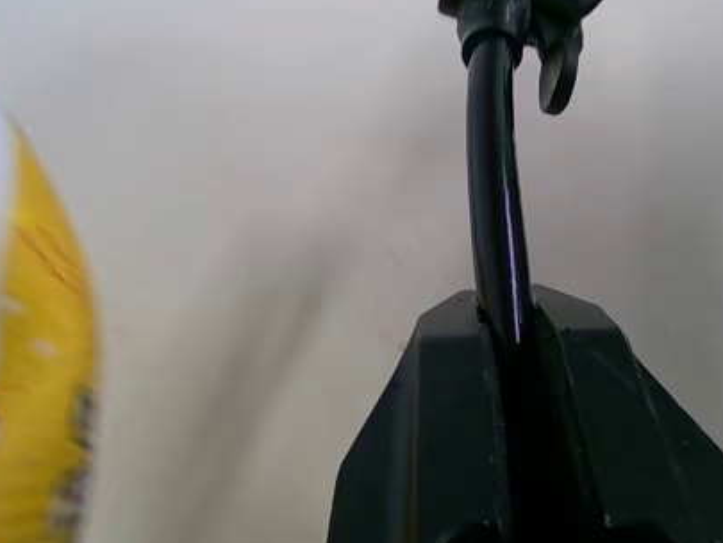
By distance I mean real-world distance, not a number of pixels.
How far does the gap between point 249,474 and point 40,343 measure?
66 millimetres

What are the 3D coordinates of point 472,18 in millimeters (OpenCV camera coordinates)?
(18, -42, 114)

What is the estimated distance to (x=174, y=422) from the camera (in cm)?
17.5

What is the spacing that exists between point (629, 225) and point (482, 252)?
0.14m

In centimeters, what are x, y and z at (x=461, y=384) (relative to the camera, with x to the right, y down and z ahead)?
(1.0, 1.1, 7.0)

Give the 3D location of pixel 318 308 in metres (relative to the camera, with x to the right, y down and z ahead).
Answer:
(-0.011, 0.010, 0.197)

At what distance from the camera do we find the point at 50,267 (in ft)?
0.39

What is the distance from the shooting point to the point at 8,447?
0.331 ft

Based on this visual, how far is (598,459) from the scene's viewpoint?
5.9 cm

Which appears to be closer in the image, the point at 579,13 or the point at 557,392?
the point at 557,392

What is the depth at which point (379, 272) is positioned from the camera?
0.668 ft

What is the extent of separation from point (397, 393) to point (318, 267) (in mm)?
136

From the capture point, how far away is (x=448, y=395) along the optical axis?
0.227ft

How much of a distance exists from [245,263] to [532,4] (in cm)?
12.2

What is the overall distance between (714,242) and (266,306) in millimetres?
130

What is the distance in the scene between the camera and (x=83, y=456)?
0.362ft

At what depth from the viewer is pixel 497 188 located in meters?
0.09

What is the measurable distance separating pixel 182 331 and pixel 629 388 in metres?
0.15

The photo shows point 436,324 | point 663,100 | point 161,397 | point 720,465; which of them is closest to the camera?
point 720,465

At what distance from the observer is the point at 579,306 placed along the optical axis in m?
0.08

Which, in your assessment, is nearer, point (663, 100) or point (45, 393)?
point (45, 393)

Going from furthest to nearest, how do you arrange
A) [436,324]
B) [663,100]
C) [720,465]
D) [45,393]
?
1. [663,100]
2. [45,393]
3. [436,324]
4. [720,465]
